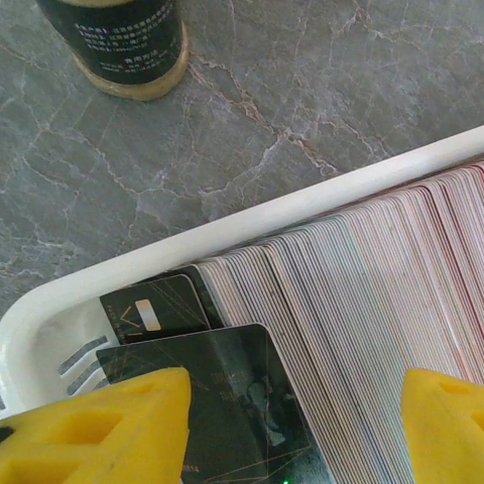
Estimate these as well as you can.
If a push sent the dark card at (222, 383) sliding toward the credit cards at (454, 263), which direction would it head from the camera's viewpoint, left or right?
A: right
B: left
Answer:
A: right
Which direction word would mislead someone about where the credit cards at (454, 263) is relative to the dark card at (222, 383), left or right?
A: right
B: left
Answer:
B: left
